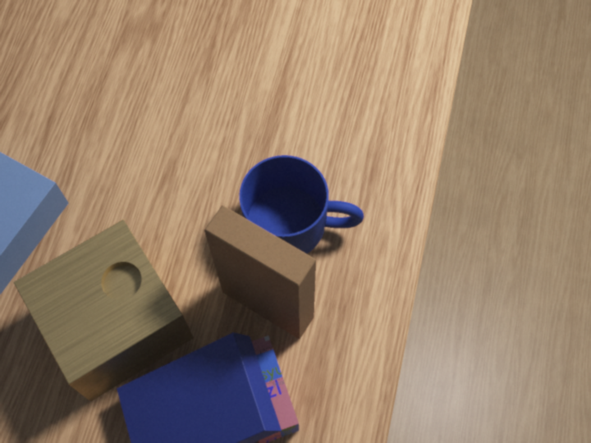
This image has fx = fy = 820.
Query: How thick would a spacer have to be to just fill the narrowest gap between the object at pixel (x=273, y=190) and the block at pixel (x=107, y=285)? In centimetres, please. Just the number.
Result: 8.4
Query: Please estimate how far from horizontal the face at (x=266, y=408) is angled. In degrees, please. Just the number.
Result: 66
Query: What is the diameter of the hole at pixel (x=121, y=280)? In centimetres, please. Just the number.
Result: 3.1
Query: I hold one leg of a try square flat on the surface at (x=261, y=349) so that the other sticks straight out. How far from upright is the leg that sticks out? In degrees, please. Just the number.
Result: 0
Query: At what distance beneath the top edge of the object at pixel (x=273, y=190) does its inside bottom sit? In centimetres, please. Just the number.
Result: 5.5
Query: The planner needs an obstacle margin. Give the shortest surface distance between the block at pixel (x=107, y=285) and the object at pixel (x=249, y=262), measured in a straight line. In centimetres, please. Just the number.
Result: 4.1
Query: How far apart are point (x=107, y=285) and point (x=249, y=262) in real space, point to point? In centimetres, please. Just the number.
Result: 13.3
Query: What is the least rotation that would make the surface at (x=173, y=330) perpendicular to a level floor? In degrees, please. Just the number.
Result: 0
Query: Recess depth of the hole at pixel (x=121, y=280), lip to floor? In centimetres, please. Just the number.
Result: 0.9
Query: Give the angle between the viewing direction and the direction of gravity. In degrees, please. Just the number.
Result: 23
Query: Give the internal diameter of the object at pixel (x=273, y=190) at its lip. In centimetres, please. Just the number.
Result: 7.0
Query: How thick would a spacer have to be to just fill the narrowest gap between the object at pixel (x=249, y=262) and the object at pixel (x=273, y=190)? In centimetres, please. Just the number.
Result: 2.4
